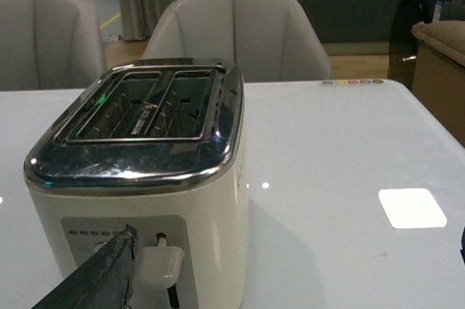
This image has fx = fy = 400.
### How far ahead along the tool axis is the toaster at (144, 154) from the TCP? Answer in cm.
15.4 cm in the pointing direction.

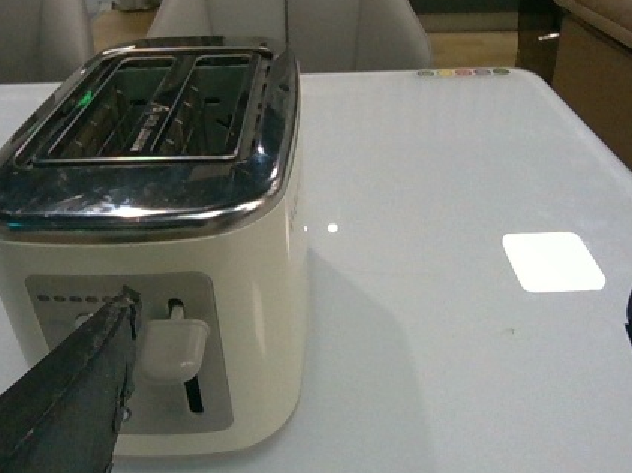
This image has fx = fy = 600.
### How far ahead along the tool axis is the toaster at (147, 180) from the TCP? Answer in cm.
15.4 cm in the pointing direction.

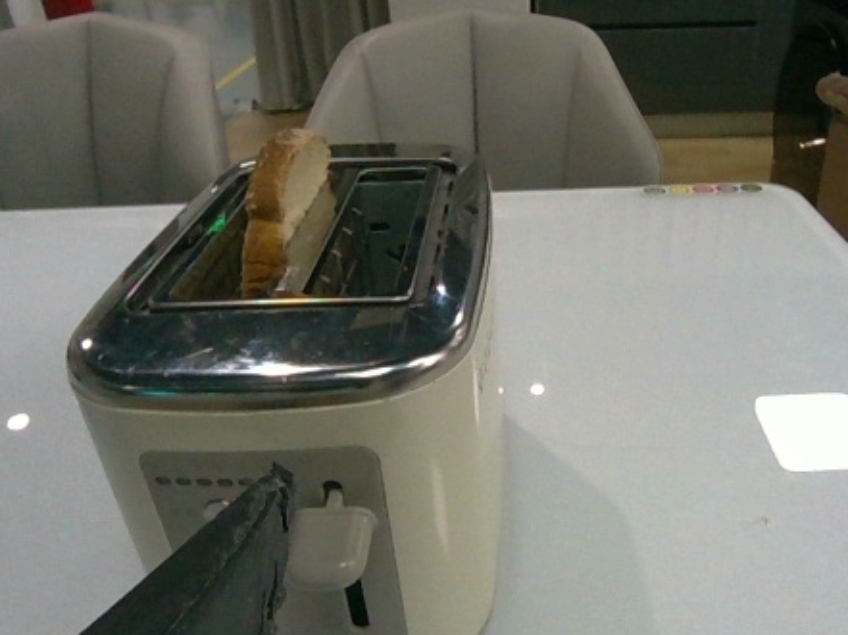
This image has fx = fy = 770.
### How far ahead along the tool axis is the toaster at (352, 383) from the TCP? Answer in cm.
12.9 cm in the pointing direction.

